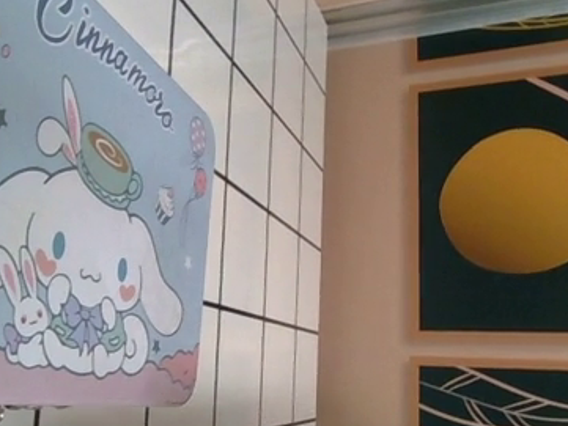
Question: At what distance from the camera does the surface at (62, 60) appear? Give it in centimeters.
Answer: About 18.4cm.

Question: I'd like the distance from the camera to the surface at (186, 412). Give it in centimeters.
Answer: Somewhere near 40.4cm.

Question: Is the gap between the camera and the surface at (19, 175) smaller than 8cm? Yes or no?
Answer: no

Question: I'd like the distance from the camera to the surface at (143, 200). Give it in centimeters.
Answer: Around 22.4cm.

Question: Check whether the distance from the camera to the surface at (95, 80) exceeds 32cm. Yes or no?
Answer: no

